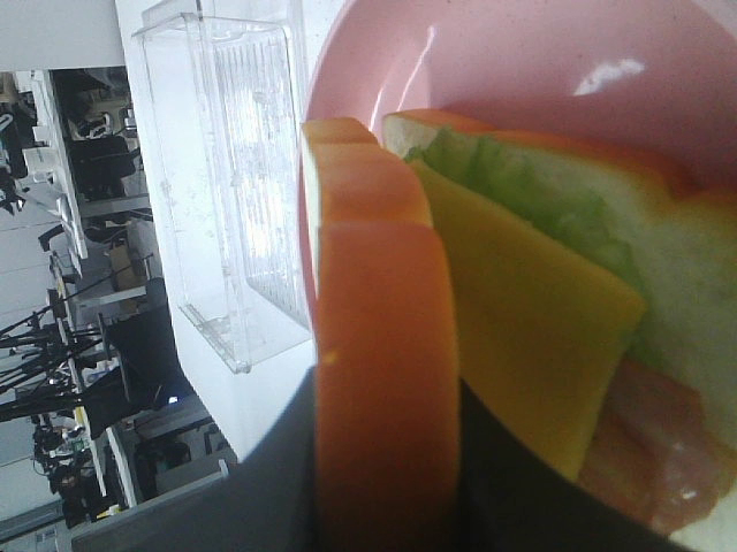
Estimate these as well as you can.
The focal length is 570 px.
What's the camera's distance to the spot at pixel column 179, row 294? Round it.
Somewhere near 16 in.
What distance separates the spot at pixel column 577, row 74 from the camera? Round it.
Estimated at 6 in.
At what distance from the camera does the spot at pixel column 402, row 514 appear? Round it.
About 3 in.
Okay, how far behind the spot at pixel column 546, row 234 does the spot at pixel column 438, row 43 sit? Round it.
About 2 in further away.
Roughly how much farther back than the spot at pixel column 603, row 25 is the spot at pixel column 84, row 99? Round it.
Looks like 132 in.
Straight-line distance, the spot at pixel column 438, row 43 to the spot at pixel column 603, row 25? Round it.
~2 in
